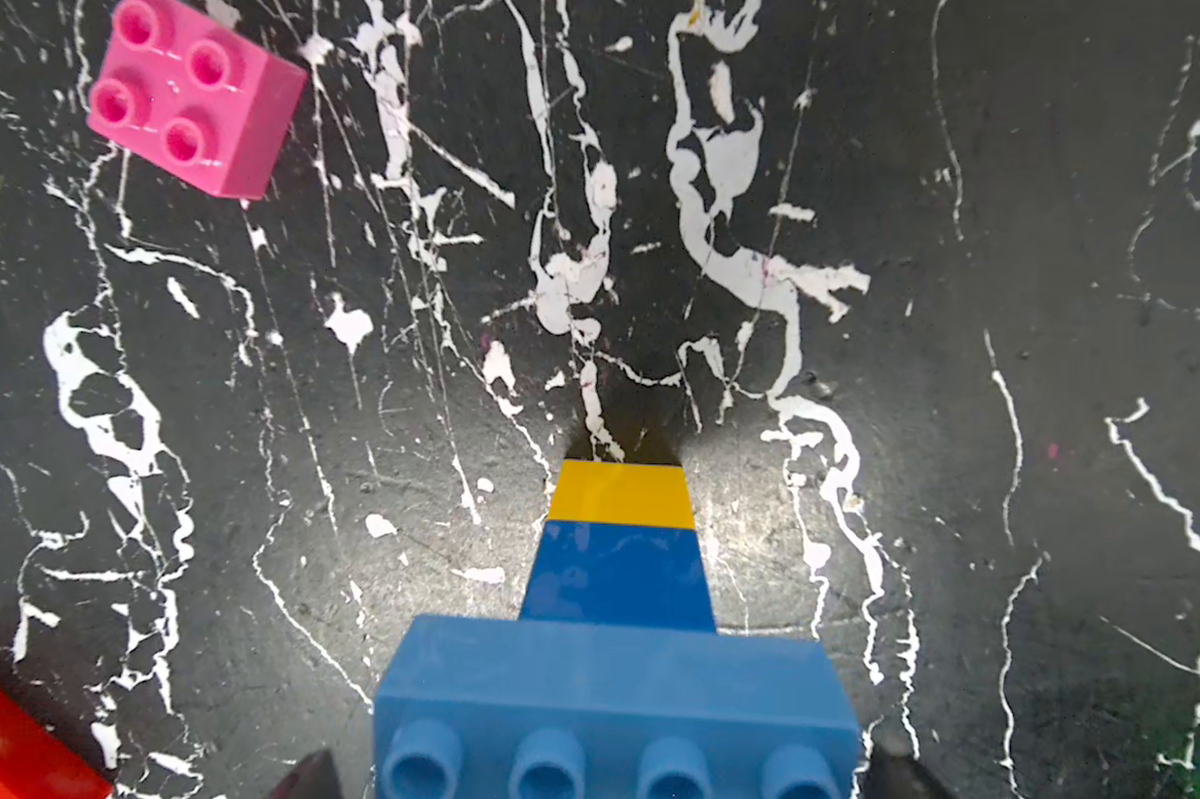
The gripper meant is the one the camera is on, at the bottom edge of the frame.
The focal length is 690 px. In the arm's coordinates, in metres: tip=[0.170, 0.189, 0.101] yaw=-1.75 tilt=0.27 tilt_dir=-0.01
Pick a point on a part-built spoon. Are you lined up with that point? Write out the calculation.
Part-built spoon: at (617, 727)
Where the gripper would land: (619, 784)
Error right in the picture ~ 0.000 m
Error up in the picture ~ 0.017 m
Picture right, in the arm's axes = (cos(yaw), sin(yaw)) = (cos(-1.75), sin(-1.75)) = (-0.178, -0.984)
Picture up, in the arm's axes = (-sin(yaw), cos(yaw)) = (0.984, -0.178)
Move = error right * picture right + error up * picture up = 0.000 * (-0.178, -0.984) + 0.017 * (0.984, -0.178) = (0.017, -0.003) m
New position = tip + move = (0.170, 0.189) + (0.017, -0.003) = (0.187, 0.186) m
Distance to move = sqrt(0.017**2 + (-0.003)**2) = 0.017 m
Lined up (within 0.02 m)? 0.017 < 0.02, so yes
